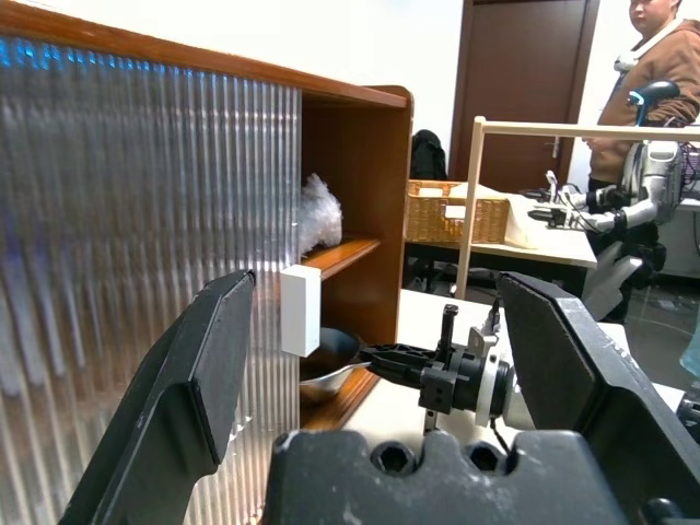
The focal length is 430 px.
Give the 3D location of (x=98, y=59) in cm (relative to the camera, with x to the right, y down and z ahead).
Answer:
(-10.0, -8.2, 16.9)

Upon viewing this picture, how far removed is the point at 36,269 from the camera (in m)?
0.163

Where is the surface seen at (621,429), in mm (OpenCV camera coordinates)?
(44, 27, 68)

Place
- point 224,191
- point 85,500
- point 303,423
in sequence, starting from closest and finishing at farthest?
point 85,500 → point 224,191 → point 303,423

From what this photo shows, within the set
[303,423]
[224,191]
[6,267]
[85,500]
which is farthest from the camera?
[303,423]

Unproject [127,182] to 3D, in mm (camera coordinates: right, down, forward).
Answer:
(-100, -37, 192)

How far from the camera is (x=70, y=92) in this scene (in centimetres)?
16.4

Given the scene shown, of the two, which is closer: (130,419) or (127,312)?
(130,419)

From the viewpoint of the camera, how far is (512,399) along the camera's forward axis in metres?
0.345

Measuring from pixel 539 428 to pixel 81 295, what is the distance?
0.587 feet

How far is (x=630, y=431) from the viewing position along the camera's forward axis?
0.221ft

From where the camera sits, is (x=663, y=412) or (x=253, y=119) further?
(x=253, y=119)

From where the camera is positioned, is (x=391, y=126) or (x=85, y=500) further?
(x=391, y=126)

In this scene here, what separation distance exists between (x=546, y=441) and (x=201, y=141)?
0.213 metres

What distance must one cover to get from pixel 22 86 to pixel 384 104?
1.030 ft

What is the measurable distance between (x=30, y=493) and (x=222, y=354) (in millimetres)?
154

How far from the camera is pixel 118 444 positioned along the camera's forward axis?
6.1 centimetres

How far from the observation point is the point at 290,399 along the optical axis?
0.324 m

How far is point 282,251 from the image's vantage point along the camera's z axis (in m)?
0.293

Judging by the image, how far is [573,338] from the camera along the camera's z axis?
0.077 metres

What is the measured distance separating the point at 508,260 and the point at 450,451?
3.574ft

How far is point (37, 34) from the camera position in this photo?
13.9 cm
